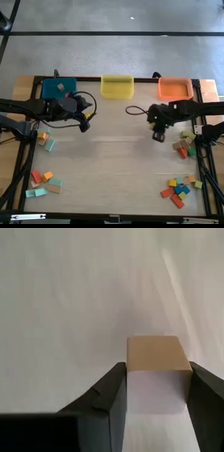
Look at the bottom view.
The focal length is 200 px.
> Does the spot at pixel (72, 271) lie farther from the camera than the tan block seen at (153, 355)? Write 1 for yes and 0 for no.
1
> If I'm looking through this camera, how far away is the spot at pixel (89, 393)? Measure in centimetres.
~7.2 cm
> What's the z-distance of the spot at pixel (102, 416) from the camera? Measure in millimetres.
~58 mm
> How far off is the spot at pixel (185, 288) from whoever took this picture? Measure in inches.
~7.5 in
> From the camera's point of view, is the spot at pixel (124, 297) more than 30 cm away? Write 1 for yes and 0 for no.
0
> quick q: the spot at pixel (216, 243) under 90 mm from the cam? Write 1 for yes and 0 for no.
0
